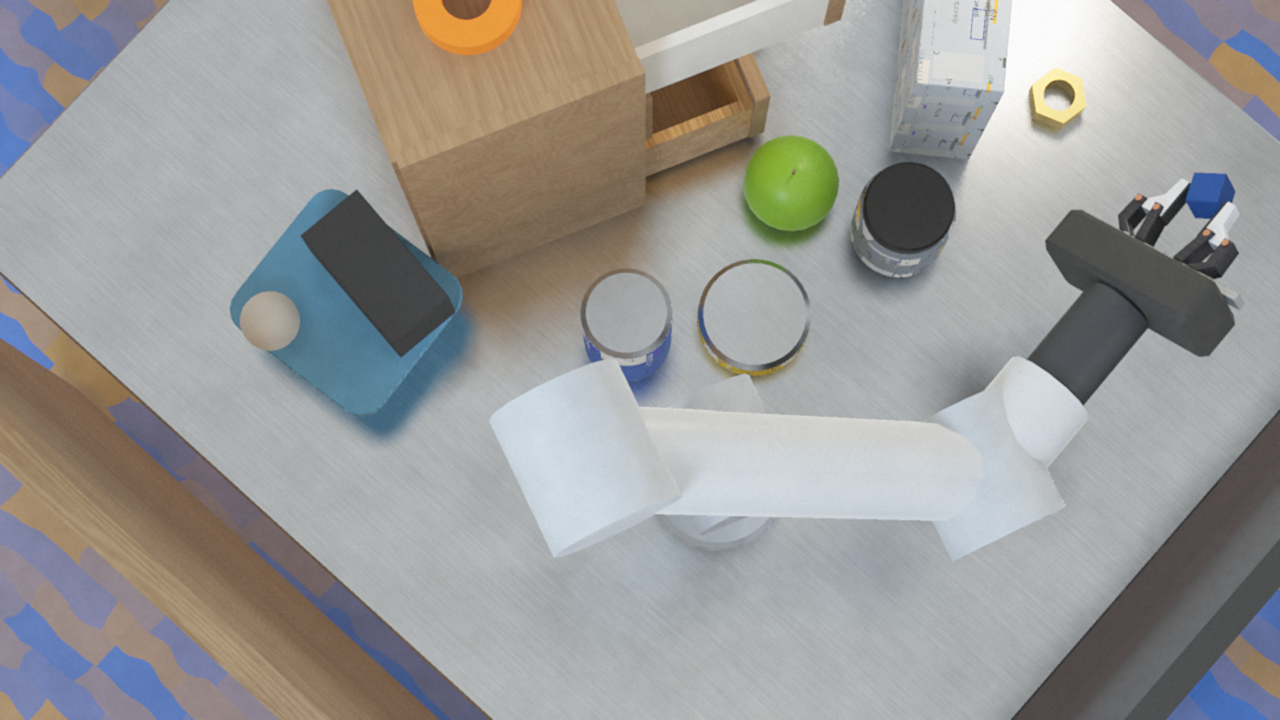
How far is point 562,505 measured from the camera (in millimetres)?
1456

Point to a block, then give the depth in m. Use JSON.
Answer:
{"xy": [378, 273], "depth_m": 1.902}

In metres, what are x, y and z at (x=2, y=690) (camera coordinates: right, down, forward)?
(-0.629, 0.326, 2.656)

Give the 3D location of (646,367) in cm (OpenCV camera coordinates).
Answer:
(0.5, 0.6, 198.5)

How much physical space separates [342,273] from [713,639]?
1.291 feet

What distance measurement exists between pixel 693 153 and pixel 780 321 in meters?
0.15

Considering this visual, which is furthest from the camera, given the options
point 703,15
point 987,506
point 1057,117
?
point 1057,117

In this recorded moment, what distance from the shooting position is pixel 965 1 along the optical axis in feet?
6.13

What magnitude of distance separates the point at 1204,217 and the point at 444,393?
62.0cm

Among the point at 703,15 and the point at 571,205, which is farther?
the point at 571,205

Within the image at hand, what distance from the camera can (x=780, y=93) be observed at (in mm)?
2073

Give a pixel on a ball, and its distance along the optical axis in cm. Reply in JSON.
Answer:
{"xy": [269, 321], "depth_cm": 192.1}

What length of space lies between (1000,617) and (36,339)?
3.737 ft

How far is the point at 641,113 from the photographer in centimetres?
176.9

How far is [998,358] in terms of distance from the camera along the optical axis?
204.2 cm

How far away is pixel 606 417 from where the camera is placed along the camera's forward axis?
4.794ft

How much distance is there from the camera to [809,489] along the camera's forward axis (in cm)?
155.1

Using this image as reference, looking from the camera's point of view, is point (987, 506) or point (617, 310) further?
point (617, 310)

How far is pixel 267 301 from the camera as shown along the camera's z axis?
6.317 feet
